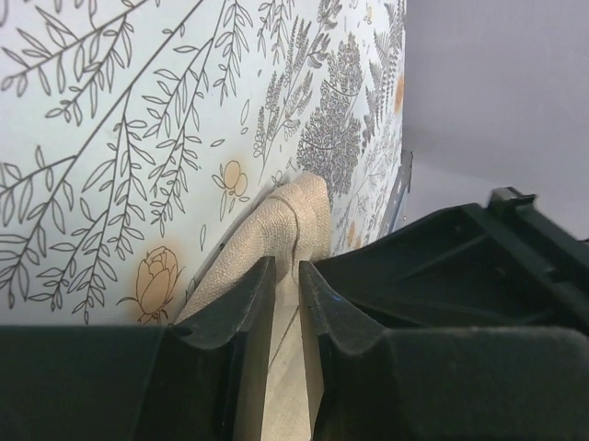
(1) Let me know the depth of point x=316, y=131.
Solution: From the lens, point x=316, y=131 is about 188 mm away.
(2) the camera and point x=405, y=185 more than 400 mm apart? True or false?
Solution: True.
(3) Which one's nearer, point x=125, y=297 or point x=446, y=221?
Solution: When point x=125, y=297 and point x=446, y=221 are compared by distance to the camera, the closer is point x=125, y=297.
